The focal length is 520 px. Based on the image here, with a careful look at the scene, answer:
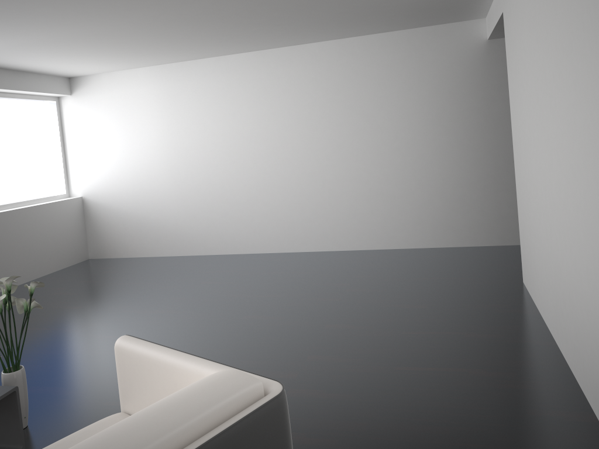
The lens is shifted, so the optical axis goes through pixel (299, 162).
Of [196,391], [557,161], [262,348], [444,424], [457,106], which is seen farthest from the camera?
[457,106]

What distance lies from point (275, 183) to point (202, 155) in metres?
1.04

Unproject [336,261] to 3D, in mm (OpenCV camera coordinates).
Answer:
(402, 1088, 5663)

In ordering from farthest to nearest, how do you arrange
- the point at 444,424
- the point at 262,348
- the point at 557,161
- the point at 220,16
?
1. the point at 220,16
2. the point at 262,348
3. the point at 557,161
4. the point at 444,424

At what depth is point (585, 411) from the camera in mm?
2362

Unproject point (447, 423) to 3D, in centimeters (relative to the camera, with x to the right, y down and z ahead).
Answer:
(68, 120, 237)

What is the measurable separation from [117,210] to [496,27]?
16.9 ft

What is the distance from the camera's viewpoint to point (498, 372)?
2806 mm

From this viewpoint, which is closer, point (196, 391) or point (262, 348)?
point (196, 391)

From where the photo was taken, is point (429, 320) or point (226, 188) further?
point (226, 188)

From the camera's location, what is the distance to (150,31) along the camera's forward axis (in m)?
4.81

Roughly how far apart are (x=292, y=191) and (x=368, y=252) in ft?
3.86

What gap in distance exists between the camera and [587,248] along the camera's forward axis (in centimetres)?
224

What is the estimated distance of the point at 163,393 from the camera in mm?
1815

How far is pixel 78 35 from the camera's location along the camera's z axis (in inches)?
185

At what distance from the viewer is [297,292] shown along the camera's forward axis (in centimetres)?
464

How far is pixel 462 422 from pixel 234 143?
4.59 metres

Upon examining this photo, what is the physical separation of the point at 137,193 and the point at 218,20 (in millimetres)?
3134

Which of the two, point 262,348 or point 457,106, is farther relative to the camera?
point 457,106

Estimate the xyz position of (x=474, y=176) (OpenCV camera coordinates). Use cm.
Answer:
(194, 16, 572)

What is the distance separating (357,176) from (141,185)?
2.88m

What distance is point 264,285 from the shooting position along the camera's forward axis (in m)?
4.97

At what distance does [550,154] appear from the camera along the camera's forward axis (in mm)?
2855
